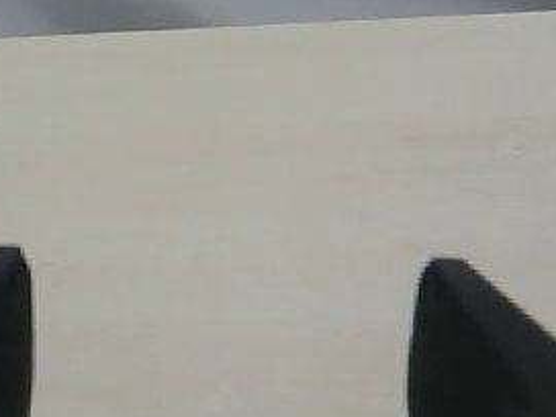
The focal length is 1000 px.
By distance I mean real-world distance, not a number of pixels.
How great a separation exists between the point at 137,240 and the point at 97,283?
0.035 metres

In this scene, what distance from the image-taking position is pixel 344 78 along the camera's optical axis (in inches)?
24.72

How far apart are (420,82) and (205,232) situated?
19.0cm

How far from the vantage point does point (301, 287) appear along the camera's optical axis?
0.459 meters

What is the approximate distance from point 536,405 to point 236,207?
428 millimetres

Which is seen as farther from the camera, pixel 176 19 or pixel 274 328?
pixel 176 19

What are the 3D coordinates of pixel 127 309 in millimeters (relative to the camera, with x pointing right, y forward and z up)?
(-67, 453, -45)

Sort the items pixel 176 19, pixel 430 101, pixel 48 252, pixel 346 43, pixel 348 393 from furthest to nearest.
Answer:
1. pixel 176 19
2. pixel 346 43
3. pixel 430 101
4. pixel 48 252
5. pixel 348 393

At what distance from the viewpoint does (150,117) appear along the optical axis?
0.602m

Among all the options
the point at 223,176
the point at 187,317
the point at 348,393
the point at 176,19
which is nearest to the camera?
the point at 348,393

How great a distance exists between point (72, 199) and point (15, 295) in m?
0.427

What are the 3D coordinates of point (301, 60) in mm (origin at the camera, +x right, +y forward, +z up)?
(16, 654, 96)

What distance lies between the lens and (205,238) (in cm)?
49.5

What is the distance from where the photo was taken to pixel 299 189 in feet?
1.724

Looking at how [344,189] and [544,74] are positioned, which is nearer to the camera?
[344,189]

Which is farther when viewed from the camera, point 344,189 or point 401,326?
point 344,189

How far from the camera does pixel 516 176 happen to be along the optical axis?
52.4 centimetres

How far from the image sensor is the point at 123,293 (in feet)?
1.517

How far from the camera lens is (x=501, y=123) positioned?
568 mm

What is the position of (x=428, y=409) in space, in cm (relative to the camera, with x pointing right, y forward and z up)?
(1.6, 11.6, -2.2)

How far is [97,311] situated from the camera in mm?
452

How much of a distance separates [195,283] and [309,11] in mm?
599
